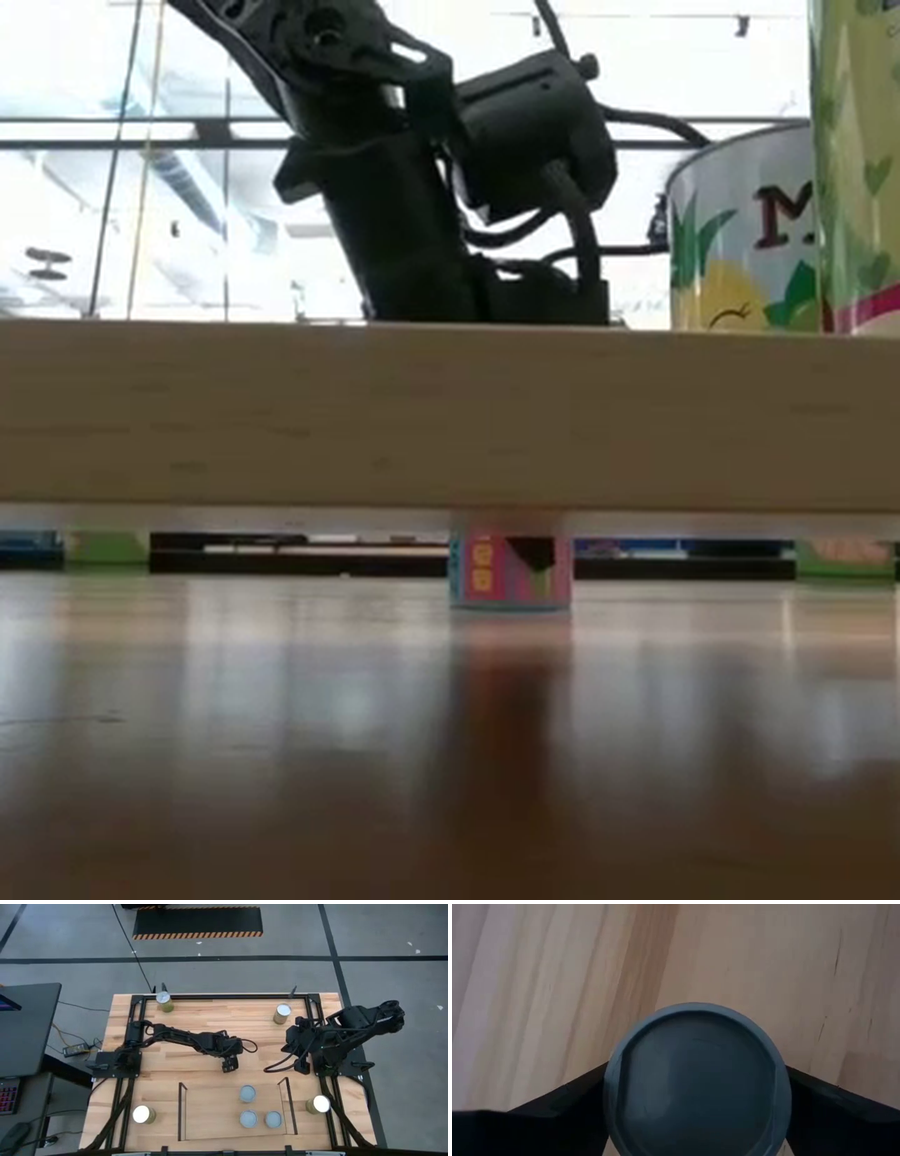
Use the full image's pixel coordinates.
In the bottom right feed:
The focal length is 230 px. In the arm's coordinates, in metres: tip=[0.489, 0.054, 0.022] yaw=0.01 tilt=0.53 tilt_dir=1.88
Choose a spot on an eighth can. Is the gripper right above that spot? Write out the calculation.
Eighth can: pixel (697, 1082)
Going straight down, the gripper lands at: (698, 1071)
Gap right in the image ≈ 0.002 m
Gap up in the image ≈ -0.003 m
Image right, in the arm's axes = (cos(yaw), sin(yaw)) = (cos(0.01), sin(0.01)) = (1.000, 0.010)
Image up, in the arm's axes = (-sin(yaw), cos(yaw)) = (-0.010, 1.000)
Move = gap right × image right + gap up × image up = 0.002 × (1.000, 0.010) + (-0.003) × (-0.010, 1.000) = (0.002, -0.003) m
Goal = tip + move = (0.489, 0.054) + (0.002, -0.003) = (0.491, 0.051) m
Length of the move = √(0.002² + (-0.003)²) = 0.004 m
Lined up (within 0.02 m)? 0.004 < 0.02, so yes
